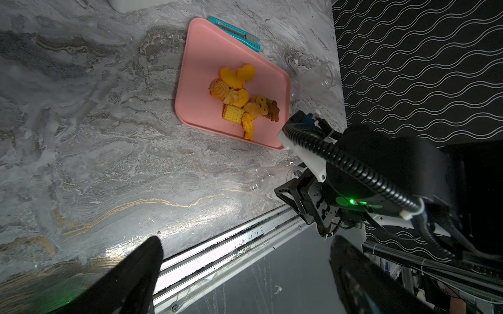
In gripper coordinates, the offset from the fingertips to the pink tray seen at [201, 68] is ninety-six millimetres left, sixty-two millimetres up and three hundred thirty-four millimetres forward.
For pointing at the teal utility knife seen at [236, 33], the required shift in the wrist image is up.
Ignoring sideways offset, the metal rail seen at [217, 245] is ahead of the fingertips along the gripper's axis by one hundred seventy-seven millimetres.
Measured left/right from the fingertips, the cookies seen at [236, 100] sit twenty-three millimetres left.
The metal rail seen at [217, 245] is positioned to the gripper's left.
